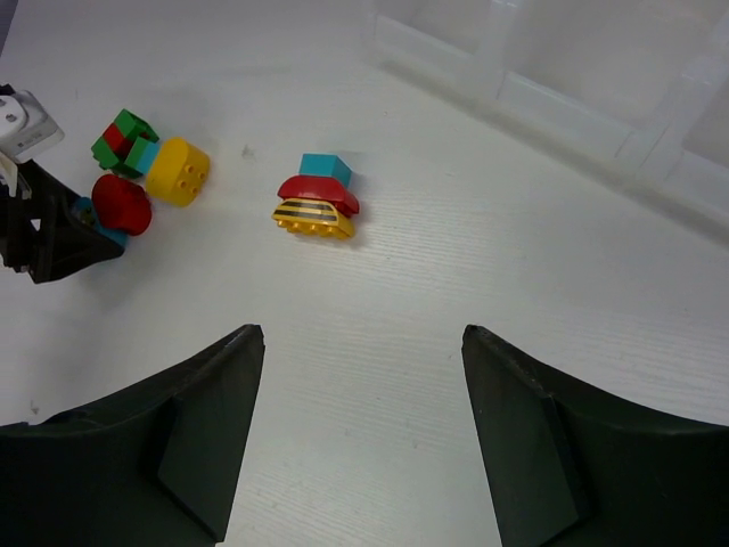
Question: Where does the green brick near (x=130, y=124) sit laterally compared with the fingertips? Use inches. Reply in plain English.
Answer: Compared with the fingertips, the green brick near (x=130, y=124) sits off to the side by 9.5 inches to the left.

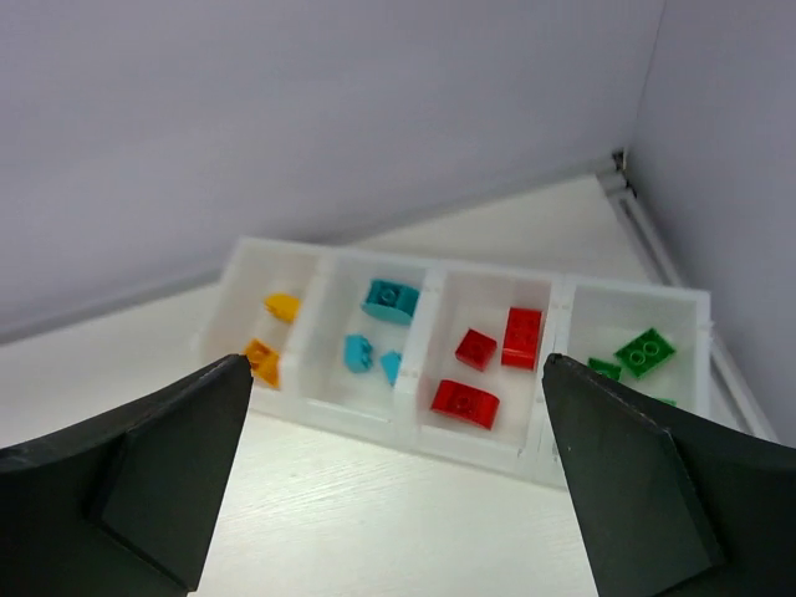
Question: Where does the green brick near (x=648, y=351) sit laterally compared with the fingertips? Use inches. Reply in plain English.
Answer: Compared with the fingertips, the green brick near (x=648, y=351) sits off to the side by 9.4 inches to the right.

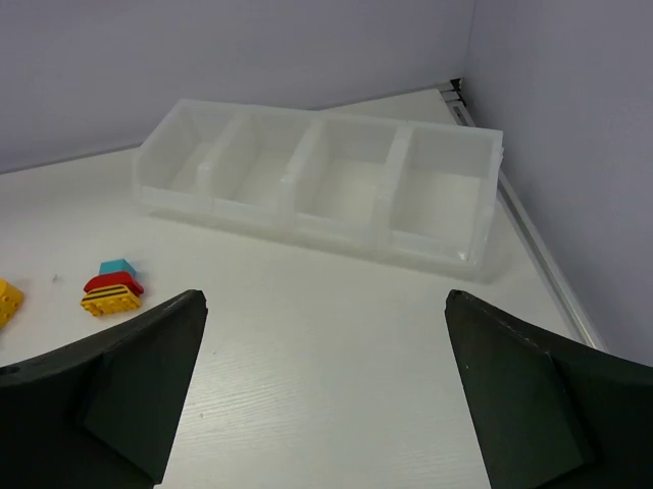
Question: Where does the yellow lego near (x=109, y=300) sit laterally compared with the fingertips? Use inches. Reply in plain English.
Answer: Compared with the fingertips, the yellow lego near (x=109, y=300) sits off to the side by 10.2 inches to the left.

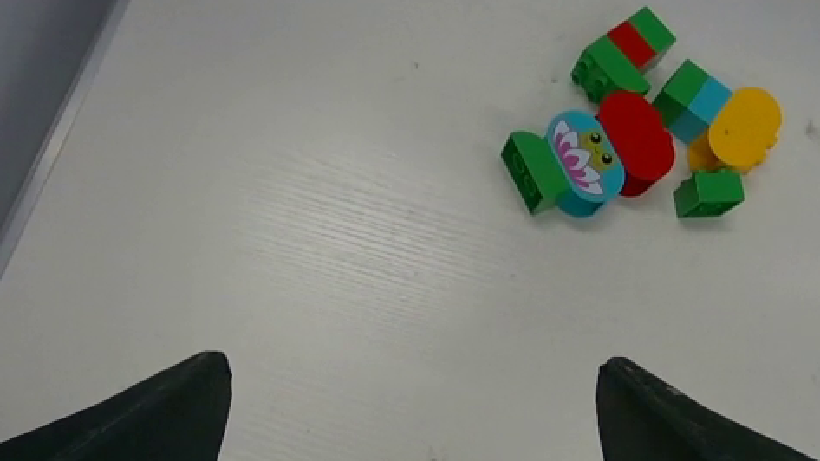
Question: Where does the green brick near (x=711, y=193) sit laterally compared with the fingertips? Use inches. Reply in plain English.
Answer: Compared with the fingertips, the green brick near (x=711, y=193) sits off to the side by 7.0 inches to the right.

